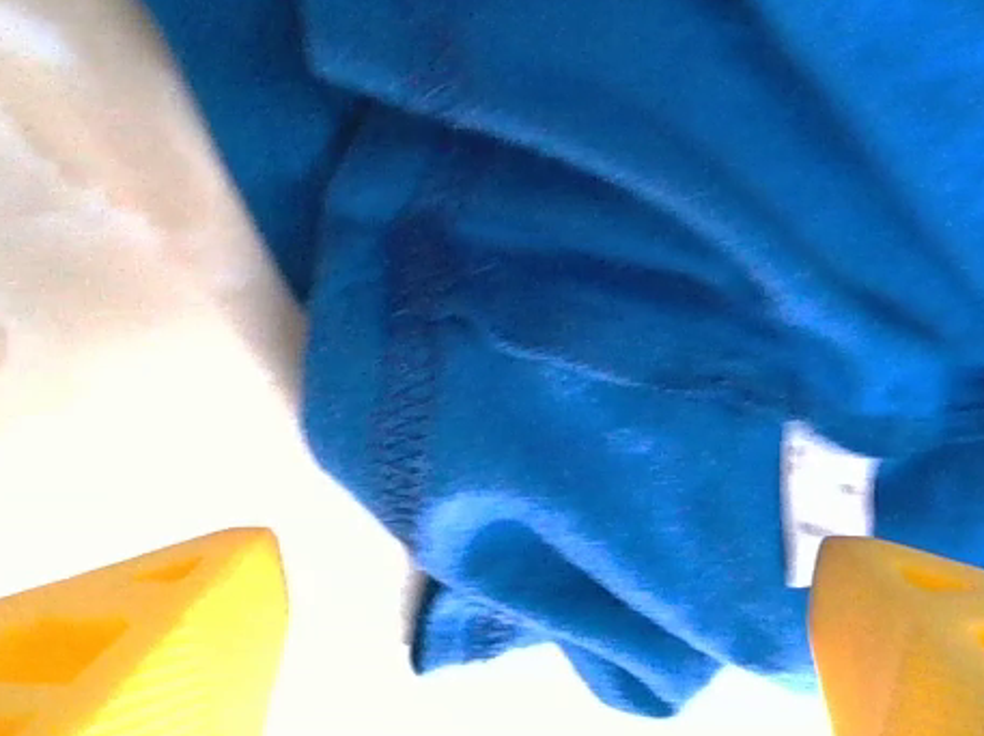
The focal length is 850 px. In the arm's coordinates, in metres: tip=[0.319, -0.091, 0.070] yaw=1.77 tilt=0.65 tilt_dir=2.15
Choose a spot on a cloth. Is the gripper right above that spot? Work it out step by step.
Cloth: at (677, 100)
Spot straight below the gripper: (396, 449)
Error right in the picture ~ 0.043 m
Error up in the picture ~ 0.050 m
Picture right, in the arm's axes = (cos(yaw), sin(yaw)) = (cos(1.77), sin(1.77)) = (-0.198, 0.980)
Picture up, in the arm's axes = (-sin(yaw), cos(yaw)) = (-0.980, -0.198)
Move = error right * picture right + error up * picture up = 0.043 * (-0.198, 0.980) + 0.050 * (-0.980, -0.198) = (-0.058, 0.032) m
Goal = tip + move = (0.319, -0.091) + (-0.058, 0.032) = (0.261, -0.059) m
Distance to move = sqrt((-0.058)**2 + 0.032**2) = 0.066 m
Lined up (within 0.02 m)? 0.066 >= 0.02, so no
